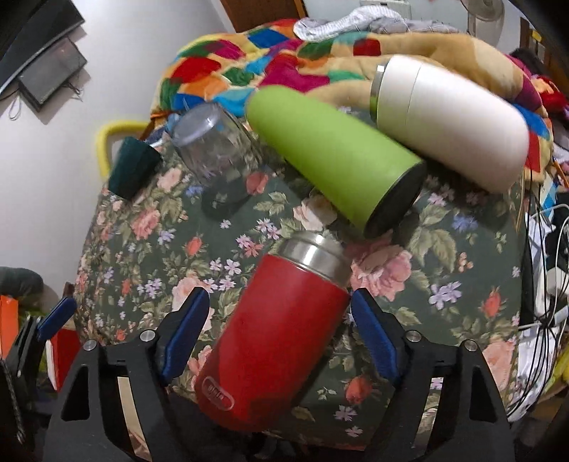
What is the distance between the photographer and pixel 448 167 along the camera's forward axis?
142mm

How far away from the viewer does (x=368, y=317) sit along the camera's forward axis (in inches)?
3.51

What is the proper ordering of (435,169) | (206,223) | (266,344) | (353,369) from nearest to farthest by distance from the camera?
1. (266,344)
2. (353,369)
3. (435,169)
4. (206,223)

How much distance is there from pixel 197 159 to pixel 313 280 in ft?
0.443

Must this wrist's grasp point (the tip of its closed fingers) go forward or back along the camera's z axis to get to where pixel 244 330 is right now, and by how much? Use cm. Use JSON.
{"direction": "back", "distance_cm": 2.5}

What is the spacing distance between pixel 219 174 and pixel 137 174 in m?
0.184

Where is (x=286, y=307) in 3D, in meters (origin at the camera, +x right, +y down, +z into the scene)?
(0.004, 0.035, 0.103)

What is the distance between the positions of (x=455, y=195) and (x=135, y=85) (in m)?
1.735

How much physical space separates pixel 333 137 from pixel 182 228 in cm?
17.7

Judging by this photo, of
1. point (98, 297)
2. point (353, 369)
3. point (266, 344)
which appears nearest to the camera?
point (266, 344)

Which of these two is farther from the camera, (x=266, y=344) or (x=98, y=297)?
(x=98, y=297)

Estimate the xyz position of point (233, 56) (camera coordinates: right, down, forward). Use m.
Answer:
(-0.153, -0.622, 0.565)

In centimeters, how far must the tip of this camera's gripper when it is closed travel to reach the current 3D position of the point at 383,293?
7.5

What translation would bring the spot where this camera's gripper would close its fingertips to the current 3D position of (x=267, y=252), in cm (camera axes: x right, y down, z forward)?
(-0.9, -2.3, 5.2)

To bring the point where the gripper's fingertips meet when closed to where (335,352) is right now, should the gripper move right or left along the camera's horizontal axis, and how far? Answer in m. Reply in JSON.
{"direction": "right", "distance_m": 0.039}

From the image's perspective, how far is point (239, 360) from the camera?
98 millimetres

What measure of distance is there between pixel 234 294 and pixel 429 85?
22.8 centimetres

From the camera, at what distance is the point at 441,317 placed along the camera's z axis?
117 millimetres

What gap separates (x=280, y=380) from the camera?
9.5 cm

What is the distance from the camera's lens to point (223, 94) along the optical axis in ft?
1.562

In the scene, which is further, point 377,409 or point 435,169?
point 435,169

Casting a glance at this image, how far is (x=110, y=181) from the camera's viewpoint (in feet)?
0.832

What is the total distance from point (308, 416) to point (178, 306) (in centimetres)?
15.2

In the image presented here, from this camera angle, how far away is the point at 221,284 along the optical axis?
0.603 feet

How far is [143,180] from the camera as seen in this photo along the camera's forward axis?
28.9cm

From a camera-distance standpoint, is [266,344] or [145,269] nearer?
[266,344]

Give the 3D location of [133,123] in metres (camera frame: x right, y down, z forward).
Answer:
(-0.921, -0.717, 1.048)
